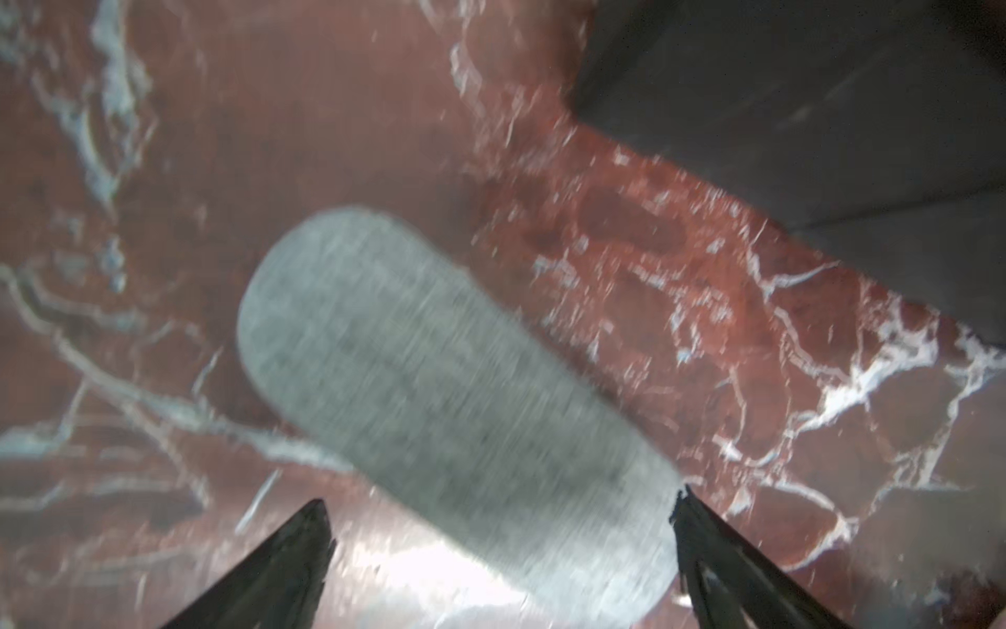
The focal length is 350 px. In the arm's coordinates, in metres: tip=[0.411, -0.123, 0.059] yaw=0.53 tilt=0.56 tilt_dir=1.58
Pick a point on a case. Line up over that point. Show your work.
Case: at (447, 402)
Where the gripper would land: (471, 456)
Error right in the image ≈ -0.009 m
Error up in the image ≈ 0.020 m
Image right, in the arm's axes = (cos(yaw), sin(yaw)) = (cos(0.53), sin(0.53)) = (0.863, 0.506)
Image up, in the arm's axes = (-sin(yaw), cos(yaw)) = (-0.506, 0.863)
Move = error right * image right + error up * image up = -0.009 * (0.863, 0.506) + 0.020 * (-0.506, 0.863) = (-0.018, 0.013) m
New position = tip + move = (0.411, -0.123) + (-0.018, 0.013) = (0.393, -0.110) m
Distance to move = sqrt((-0.018)^2 + 0.013^2) = 0.022 m
Lined up before the move (within 0.02 m)? 0.022 >= 0.02, so no
